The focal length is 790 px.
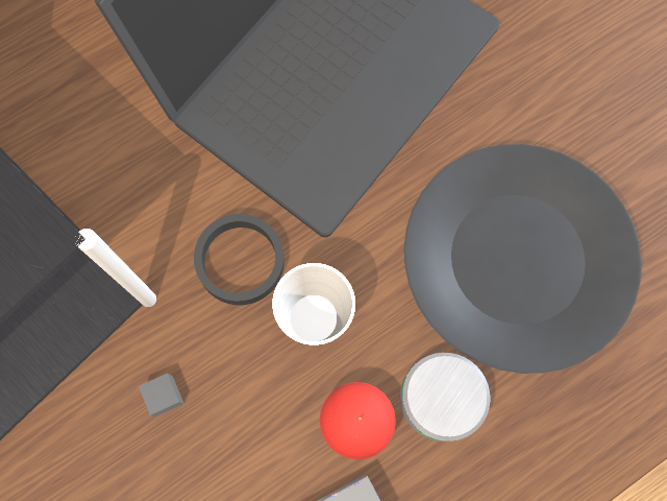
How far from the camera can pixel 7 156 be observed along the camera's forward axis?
85.0 centimetres

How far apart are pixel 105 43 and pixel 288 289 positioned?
37.0cm

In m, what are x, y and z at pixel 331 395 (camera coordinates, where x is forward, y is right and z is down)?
(0.760, -0.002, 0.138)

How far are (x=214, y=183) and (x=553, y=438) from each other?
44.0 centimetres

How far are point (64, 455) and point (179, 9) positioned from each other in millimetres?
456

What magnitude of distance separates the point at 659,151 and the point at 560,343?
24.8 cm

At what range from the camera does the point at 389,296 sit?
2.734 ft

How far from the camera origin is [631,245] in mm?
835

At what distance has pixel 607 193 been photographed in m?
0.85

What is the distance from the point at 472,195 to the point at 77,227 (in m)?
0.42

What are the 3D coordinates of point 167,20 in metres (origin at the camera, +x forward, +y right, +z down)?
(0.764, -0.161, -0.223)

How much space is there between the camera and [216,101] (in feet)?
2.85

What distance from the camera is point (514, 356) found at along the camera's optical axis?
806 mm

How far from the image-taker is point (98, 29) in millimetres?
901

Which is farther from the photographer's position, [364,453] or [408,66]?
[408,66]

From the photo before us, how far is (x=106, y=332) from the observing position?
80.6cm

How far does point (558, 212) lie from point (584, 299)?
96 millimetres

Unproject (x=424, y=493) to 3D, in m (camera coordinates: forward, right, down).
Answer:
(0.786, 0.090, 0.238)

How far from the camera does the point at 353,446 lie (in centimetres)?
73.7

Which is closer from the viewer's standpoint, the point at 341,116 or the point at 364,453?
the point at 364,453
